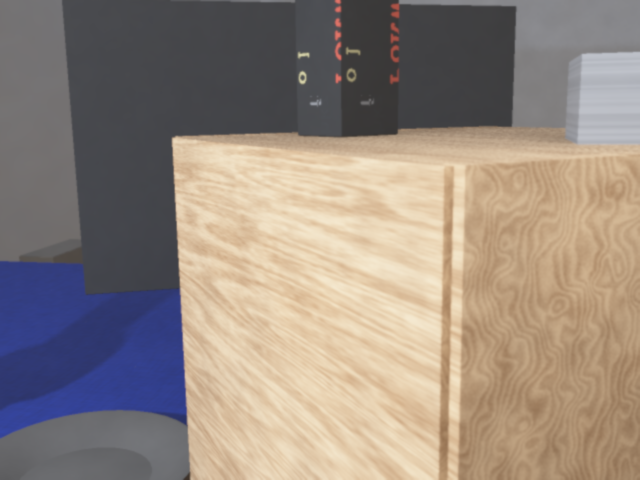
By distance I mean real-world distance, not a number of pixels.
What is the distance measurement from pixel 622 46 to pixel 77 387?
105.29 inches

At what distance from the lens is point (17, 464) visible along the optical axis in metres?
0.622

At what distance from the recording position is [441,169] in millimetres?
200

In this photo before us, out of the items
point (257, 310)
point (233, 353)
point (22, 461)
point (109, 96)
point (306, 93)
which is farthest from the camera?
point (109, 96)

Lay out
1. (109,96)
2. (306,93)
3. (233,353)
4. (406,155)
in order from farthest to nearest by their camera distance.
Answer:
(109,96) → (306,93) → (233,353) → (406,155)

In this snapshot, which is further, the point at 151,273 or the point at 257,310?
the point at 151,273

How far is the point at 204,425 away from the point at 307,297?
196 mm

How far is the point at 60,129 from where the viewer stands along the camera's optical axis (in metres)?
3.795

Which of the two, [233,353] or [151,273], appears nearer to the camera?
[233,353]

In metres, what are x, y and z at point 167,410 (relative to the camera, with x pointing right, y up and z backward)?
(-0.165, -0.184, -0.751)

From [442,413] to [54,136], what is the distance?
390.0 centimetres

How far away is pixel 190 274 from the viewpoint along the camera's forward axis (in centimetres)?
44.0

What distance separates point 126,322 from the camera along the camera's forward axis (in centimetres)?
106.7

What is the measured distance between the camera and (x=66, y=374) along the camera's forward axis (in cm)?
85.9

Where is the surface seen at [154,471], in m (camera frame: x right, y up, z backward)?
(-0.146, -0.204, -0.614)

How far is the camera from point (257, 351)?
34.7cm

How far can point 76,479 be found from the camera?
1.983 ft

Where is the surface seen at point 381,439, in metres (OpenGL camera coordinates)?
(0.022, -0.070, -0.246)

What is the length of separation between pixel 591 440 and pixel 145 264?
731 millimetres

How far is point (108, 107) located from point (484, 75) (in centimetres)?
49.7

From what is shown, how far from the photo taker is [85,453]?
650mm

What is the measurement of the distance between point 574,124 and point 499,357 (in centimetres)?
14.5

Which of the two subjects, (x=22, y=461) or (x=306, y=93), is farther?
(x=22, y=461)
